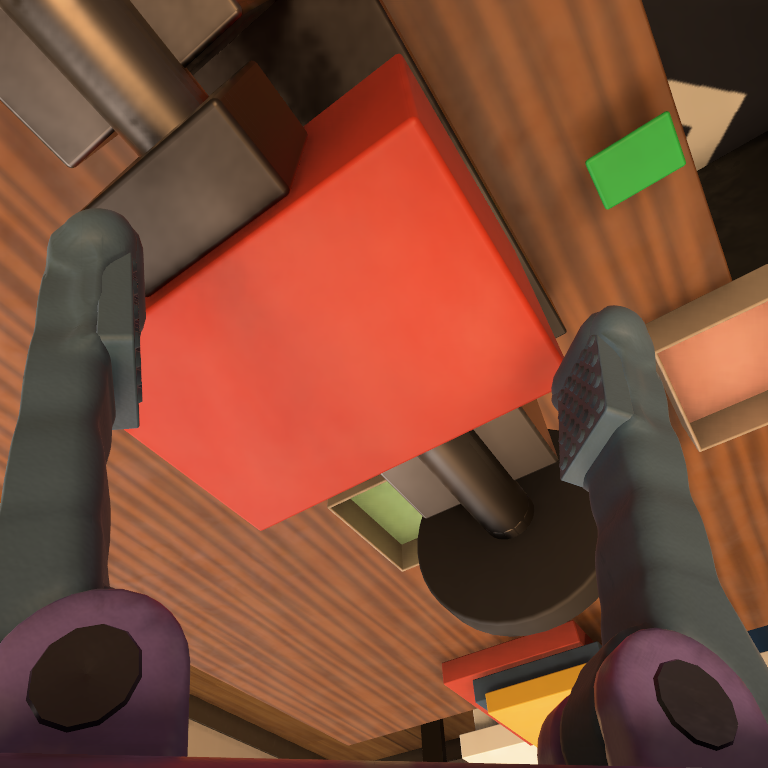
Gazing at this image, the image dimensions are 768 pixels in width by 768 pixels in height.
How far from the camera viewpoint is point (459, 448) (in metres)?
0.257

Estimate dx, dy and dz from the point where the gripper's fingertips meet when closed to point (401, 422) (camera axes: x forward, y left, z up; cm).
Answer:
(6.1, -1.0, -3.1)

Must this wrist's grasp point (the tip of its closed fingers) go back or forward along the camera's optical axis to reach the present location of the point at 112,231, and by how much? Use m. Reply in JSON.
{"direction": "back", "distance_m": 0.027}

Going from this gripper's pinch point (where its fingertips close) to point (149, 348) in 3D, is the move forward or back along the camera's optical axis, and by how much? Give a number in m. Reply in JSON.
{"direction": "forward", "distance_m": 0.040}

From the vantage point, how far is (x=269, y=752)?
2672 millimetres

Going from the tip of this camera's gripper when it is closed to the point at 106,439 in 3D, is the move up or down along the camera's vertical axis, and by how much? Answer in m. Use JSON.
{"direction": "down", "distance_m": 0.026}

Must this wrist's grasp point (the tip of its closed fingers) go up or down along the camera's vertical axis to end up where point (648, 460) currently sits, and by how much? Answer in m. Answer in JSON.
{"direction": "down", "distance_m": 0.031}

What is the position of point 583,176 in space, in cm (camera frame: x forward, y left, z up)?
(37.2, -13.3, 13.8)

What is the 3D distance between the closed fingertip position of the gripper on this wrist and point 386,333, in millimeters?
38

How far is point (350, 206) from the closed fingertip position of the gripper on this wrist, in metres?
0.033

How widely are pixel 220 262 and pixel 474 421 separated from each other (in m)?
0.099

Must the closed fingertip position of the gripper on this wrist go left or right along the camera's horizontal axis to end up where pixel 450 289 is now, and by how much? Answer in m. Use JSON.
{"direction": "right", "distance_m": 0.023}

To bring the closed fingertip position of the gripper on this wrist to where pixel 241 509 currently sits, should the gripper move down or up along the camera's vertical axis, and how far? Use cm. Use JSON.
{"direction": "down", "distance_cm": 6.8}

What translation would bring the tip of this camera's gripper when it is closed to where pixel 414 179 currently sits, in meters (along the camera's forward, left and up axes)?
(0.009, -0.011, 0.035)

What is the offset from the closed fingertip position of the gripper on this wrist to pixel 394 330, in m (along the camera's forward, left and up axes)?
(0.037, -0.007, -0.001)

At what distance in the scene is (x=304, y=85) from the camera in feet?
0.954

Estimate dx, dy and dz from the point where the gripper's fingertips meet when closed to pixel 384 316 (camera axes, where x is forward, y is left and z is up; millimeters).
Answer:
(34, -4, 3)

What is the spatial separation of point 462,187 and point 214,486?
14.1cm

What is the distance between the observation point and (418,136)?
137 mm

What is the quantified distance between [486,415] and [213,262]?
10.2 cm
